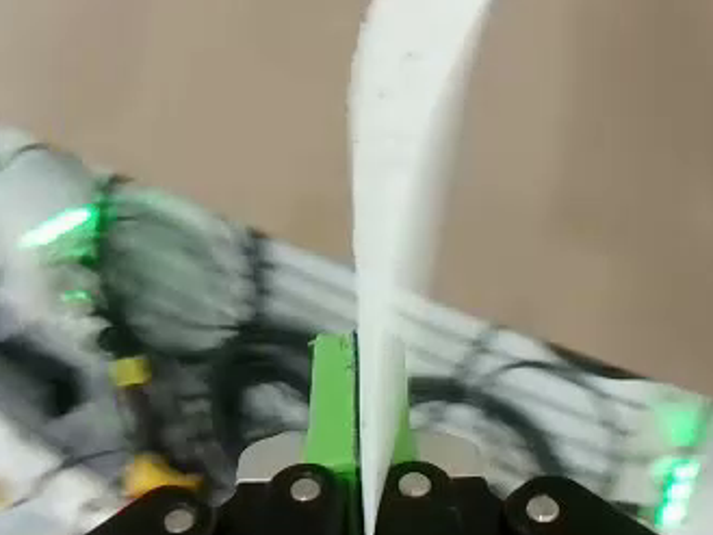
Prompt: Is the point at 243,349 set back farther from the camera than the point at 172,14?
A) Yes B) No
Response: A

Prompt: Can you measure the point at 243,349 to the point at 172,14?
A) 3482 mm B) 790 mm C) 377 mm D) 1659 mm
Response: C

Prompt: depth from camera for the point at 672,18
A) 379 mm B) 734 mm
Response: A

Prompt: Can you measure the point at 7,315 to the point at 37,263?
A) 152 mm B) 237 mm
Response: B

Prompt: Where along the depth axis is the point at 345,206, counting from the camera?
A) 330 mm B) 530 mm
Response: B

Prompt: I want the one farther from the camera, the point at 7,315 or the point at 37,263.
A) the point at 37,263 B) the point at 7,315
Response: B

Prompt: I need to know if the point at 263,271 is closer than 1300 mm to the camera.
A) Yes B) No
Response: A

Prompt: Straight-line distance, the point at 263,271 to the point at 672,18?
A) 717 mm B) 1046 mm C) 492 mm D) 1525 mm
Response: C

